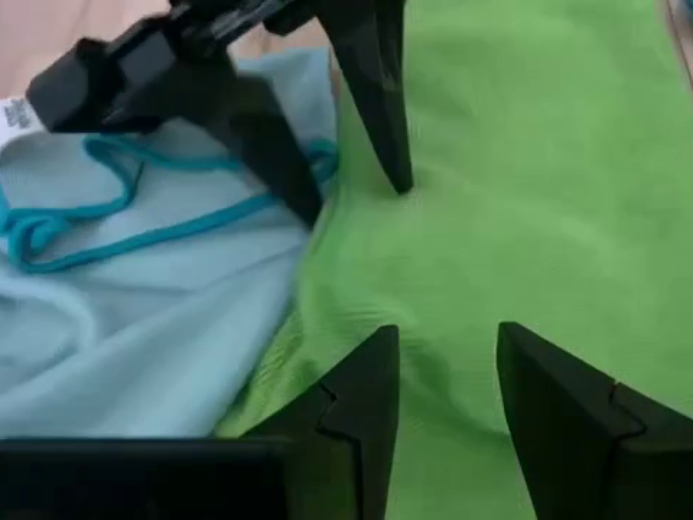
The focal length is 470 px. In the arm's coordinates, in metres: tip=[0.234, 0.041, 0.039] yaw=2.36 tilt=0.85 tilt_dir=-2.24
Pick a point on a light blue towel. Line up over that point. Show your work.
Light blue towel: pixel (106, 348)
Spot straight below the gripper: (452, 381)
Gap right in the picture ≈ -0.115 m
Gap up in the picture ≈ 0.012 m
Picture right, in the arm's axes = (cos(yaw), sin(yaw)) = (cos(2.36), sin(2.36)) = (-0.710, 0.704)
Picture up, in the arm's axes = (-sin(yaw), cos(yaw)) = (-0.704, -0.710)
Move = gap right · picture right + gap up · picture up = -0.115 · (-0.710, 0.704) + 0.012 · (-0.704, -0.710) = (0.073, -0.089) m
New position = tip + move = (0.234, 0.041) + (0.073, -0.089) = (0.307, -0.048) m
Distance to move = √(0.073² + (-0.089)²) = 0.115 m
Lined up before the move (within 0.02 m)? 0.115 ≥ 0.02, so no
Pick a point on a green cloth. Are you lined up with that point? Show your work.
Green cloth: pixel (555, 231)
Spot straight below the gripper: (452, 381)
Gap right in the picture ≈ 0.038 m
Gap up in the picture ≈ 0.054 m
Picture right, in the arm's axes = (cos(yaw), sin(yaw)) = (cos(2.36), sin(2.36)) = (-0.710, 0.704)
Picture up, in the arm's axes = (-sin(yaw), cos(yaw)) = (-0.704, -0.710)
Move = gap right · picture right + gap up · picture up = 0.038 · (-0.710, 0.704) + 0.054 · (-0.704, -0.710) = (-0.065, -0.012) m
New position = tip + move = (0.234, 0.041) + (-0.065, -0.012) = (0.169, 0.029) m
Distance to move = √((-0.065)² + (-0.012)²) = 0.066 m
Lined up (within 0.02 m)? 0.066 ≥ 0.02, so no
